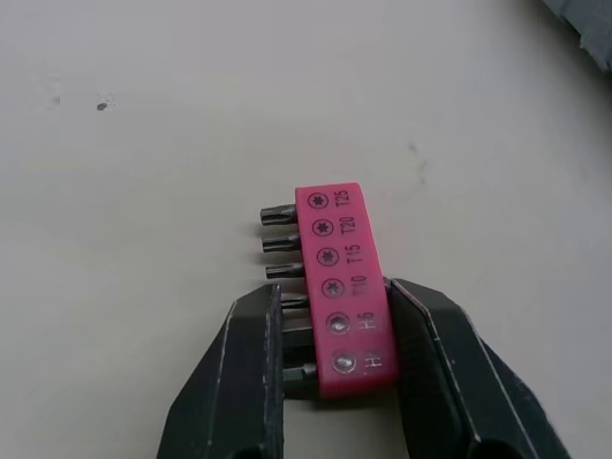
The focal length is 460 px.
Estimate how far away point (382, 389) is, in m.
0.087
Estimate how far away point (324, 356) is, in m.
0.087
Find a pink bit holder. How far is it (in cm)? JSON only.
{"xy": [335, 231], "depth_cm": 10.1}
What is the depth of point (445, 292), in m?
0.095
